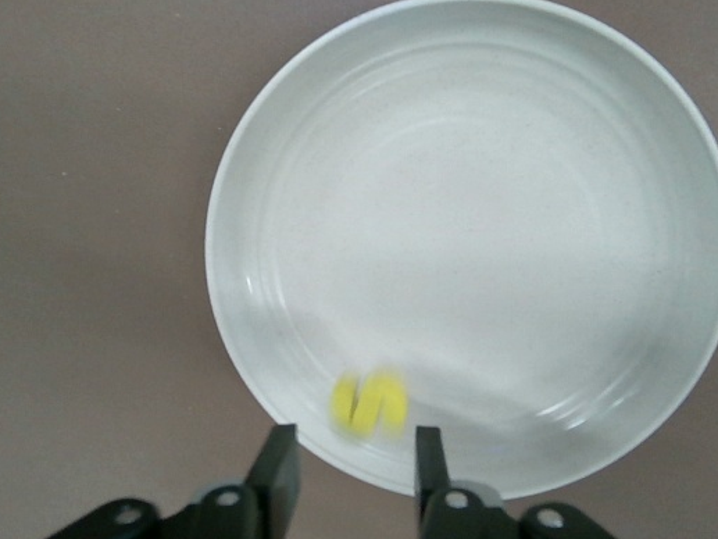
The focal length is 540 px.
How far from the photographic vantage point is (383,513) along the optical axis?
0.265 metres

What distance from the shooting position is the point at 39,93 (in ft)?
0.764

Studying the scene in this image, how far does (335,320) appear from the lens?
0.235 meters

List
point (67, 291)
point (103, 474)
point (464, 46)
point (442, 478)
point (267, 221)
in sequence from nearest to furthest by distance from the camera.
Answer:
point (442, 478)
point (464, 46)
point (267, 221)
point (67, 291)
point (103, 474)

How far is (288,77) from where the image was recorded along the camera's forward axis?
0.628 ft

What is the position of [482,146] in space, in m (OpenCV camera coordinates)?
(0.048, -0.048, 0.206)

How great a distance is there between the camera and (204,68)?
219 millimetres

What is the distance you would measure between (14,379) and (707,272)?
31.7 cm

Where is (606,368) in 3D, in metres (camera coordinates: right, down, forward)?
(0.103, 0.041, 0.218)

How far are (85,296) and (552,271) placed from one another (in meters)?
0.210

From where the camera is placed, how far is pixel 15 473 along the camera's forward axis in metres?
0.293

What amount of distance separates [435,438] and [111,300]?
0.175 metres

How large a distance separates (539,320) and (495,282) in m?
0.025

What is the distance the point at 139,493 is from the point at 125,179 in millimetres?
162

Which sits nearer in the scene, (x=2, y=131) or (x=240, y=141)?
(x=240, y=141)

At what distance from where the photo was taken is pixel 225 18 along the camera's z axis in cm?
21.2

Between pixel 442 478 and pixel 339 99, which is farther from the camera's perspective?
pixel 339 99

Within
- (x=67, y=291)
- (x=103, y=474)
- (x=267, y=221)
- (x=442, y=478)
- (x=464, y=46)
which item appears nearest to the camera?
(x=442, y=478)

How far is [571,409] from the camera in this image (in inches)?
8.84

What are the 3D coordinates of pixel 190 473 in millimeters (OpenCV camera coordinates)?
(-84, 102, 276)

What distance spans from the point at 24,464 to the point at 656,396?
30.9cm

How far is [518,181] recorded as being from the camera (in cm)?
20.8

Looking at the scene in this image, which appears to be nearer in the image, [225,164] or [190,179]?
[225,164]
